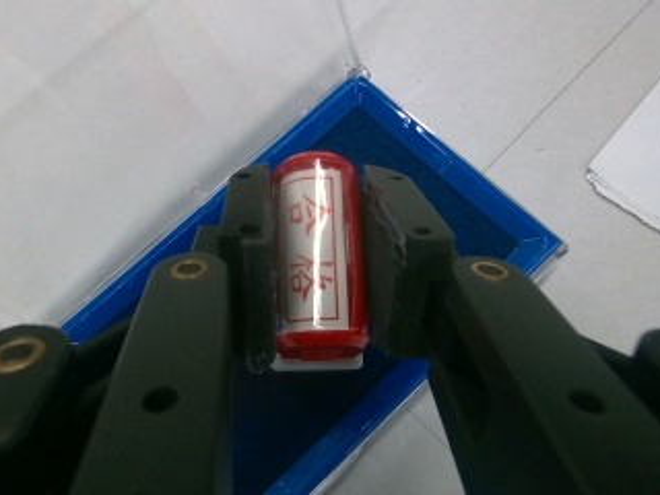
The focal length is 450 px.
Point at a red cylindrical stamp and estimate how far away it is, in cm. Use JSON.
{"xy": [322, 293], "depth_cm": 10.0}
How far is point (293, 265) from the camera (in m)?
0.102
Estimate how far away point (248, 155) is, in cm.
16.4
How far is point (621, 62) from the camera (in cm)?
15.6
